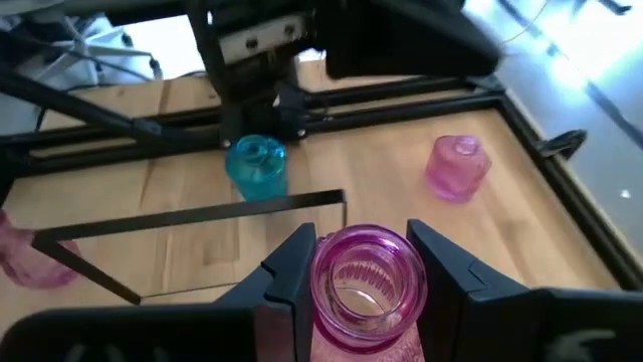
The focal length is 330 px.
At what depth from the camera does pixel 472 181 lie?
0.389 m

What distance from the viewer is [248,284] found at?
0.066 meters

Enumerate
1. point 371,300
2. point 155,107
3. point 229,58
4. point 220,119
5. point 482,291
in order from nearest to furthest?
point 482,291
point 371,300
point 229,58
point 220,119
point 155,107

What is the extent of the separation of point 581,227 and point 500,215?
0.302 ft

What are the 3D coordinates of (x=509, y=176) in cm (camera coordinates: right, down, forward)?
(24.7, -0.8, 44.3)

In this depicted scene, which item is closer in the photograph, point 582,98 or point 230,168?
point 230,168

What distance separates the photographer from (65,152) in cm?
47.5

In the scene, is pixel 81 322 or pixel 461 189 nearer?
pixel 81 322

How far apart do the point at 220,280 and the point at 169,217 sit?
0.596 ft

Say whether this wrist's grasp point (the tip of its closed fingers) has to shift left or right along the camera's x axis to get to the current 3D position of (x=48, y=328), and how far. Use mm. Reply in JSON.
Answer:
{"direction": "left", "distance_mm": 41}

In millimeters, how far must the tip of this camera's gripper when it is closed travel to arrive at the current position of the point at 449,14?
106

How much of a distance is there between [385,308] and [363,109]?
1.480ft

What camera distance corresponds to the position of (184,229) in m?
0.409

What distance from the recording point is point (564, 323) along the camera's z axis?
1.60 inches

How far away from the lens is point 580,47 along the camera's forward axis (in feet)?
6.792

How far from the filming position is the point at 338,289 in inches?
3.30

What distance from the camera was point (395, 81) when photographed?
0.533 meters

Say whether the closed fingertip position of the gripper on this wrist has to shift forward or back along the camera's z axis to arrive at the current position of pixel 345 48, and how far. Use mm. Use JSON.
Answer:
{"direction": "forward", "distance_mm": 57}

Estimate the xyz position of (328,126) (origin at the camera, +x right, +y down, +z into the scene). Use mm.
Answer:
(1, -84, 495)

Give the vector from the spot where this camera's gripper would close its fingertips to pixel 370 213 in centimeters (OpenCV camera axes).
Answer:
(4.4, 2.1, 30.6)

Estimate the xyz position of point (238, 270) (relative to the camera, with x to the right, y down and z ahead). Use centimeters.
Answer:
(-10.2, 10.1, 37.5)

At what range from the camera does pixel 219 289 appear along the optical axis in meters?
0.342

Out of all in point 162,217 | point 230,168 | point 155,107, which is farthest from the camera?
point 155,107

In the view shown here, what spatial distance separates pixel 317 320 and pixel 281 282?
0.82 inches

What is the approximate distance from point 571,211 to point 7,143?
2.503 ft

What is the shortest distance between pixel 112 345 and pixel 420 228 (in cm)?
8.2

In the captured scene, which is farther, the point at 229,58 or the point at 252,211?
the point at 252,211
